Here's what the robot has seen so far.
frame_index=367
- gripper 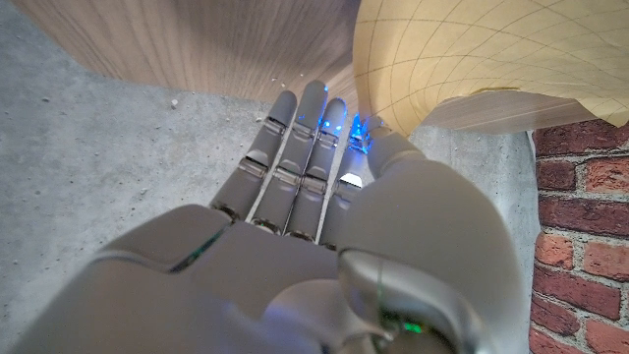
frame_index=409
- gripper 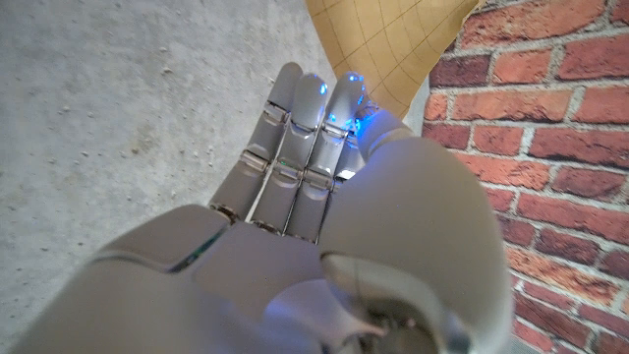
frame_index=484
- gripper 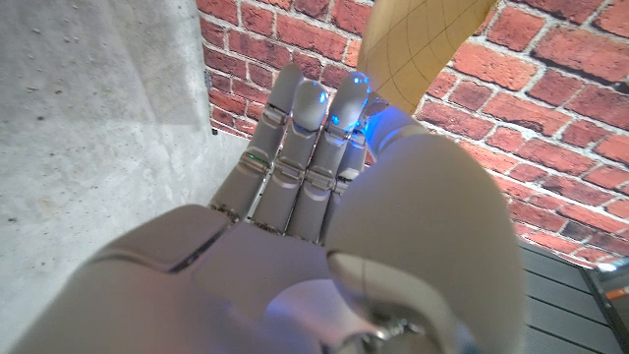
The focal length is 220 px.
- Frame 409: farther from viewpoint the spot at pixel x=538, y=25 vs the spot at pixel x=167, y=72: The spot at pixel x=538, y=25.
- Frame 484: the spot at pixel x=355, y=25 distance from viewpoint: 52 cm.
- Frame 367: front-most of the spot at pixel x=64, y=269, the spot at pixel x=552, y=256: The spot at pixel x=64, y=269.
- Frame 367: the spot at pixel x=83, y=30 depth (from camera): 15 cm.
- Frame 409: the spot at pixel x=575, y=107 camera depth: 39 cm.
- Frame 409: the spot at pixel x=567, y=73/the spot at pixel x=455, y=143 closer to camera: The spot at pixel x=567, y=73.
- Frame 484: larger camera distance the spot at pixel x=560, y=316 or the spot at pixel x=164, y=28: The spot at pixel x=560, y=316.
